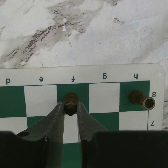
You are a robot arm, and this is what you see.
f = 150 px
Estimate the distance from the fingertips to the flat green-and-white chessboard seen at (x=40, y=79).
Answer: 2.0 inches
